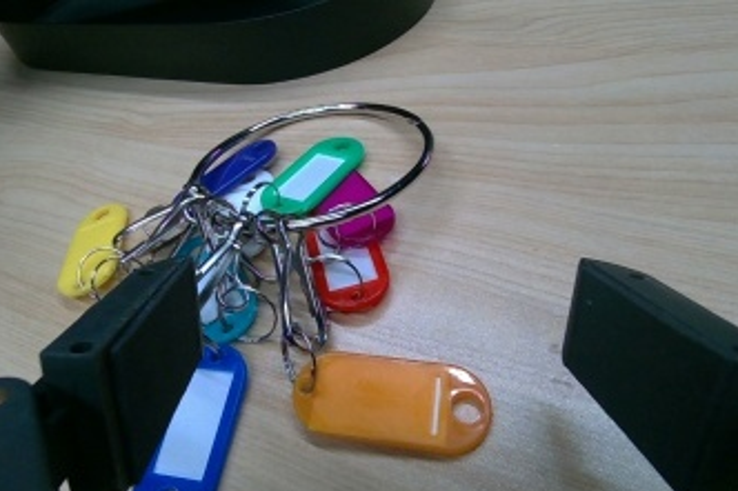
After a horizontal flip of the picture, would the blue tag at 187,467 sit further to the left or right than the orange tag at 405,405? right
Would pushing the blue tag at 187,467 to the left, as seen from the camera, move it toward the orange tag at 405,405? no
